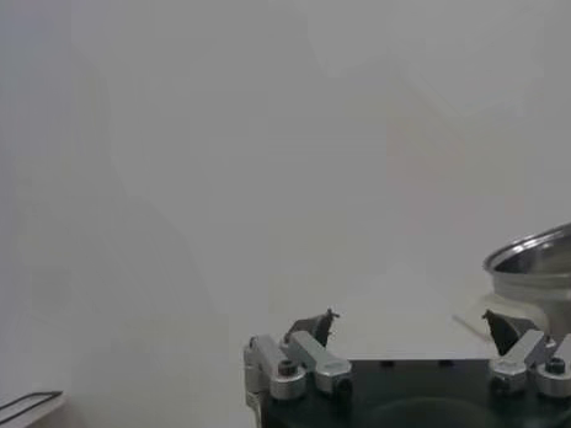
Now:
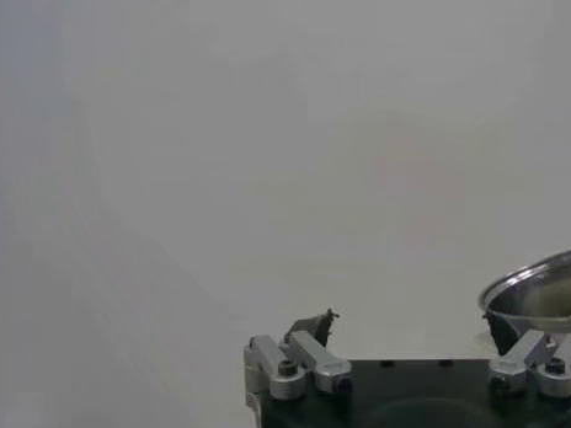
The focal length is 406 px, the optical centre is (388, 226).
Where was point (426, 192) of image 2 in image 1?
[433, 166]
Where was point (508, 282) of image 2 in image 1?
[514, 249]
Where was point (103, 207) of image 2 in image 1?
[115, 177]
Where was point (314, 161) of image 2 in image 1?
[322, 134]
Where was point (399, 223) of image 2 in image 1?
[405, 196]
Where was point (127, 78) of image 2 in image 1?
[136, 47]
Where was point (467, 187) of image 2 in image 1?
[473, 161]
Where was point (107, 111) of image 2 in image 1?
[117, 81]
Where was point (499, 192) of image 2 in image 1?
[505, 167]
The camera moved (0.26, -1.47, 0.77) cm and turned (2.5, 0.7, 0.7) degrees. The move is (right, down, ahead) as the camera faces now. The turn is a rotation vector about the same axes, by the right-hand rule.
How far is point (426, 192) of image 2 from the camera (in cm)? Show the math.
In image 1: (433, 166)
Lens distortion: small
With the camera's turn undone = (433, 166) rotated by (-2.5, -0.7, -0.7) degrees = (427, 184)
Disparity in y = 184 − 192 = -8 px, too small to triangulate
Estimated depth ≈ 67.8 cm
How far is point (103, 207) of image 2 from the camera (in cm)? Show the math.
In image 1: (115, 177)
Lens distortion: small
With the camera's turn undone = (115, 177) rotated by (-2.5, -0.7, -0.7) degrees = (108, 198)
Disparity in y = 198 − 207 = -9 px, too small to triangulate
Estimated depth ≈ 63.5 cm
